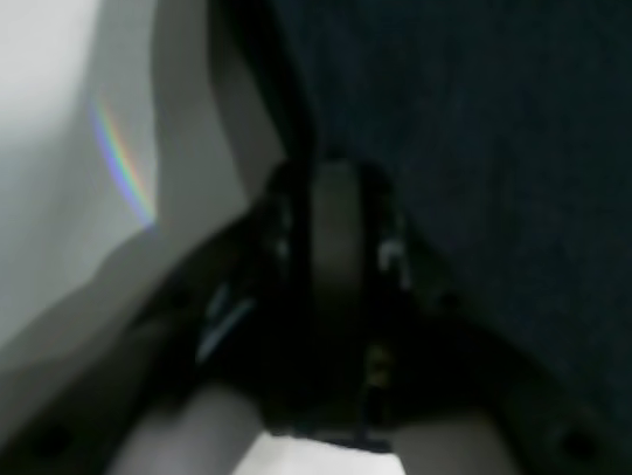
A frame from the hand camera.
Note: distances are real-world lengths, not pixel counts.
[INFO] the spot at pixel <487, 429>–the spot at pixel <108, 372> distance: 0.042 metres
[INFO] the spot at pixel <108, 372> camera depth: 0.073 metres
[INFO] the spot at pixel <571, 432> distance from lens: 0.065 metres
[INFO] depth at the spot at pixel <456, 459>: 0.076 metres
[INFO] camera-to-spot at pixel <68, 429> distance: 0.066 metres
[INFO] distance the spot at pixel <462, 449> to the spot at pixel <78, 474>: 0.041 metres
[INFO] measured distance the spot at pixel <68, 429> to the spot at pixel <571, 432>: 0.051 metres
